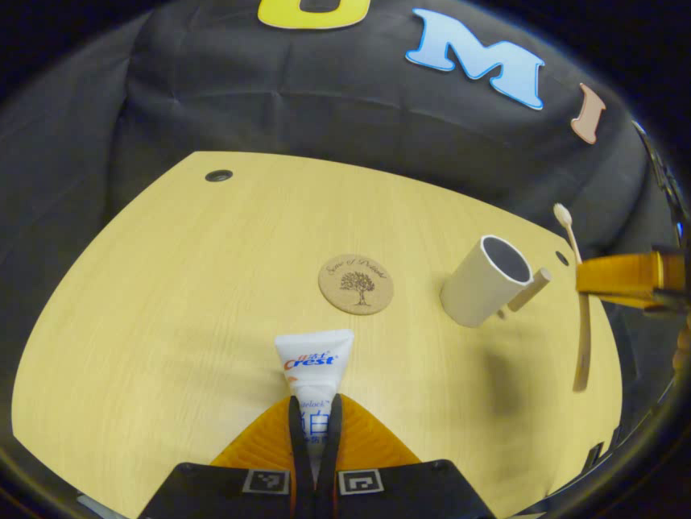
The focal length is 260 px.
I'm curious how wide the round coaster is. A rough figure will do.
11 cm
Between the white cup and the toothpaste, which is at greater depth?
the white cup
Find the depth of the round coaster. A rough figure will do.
35 cm
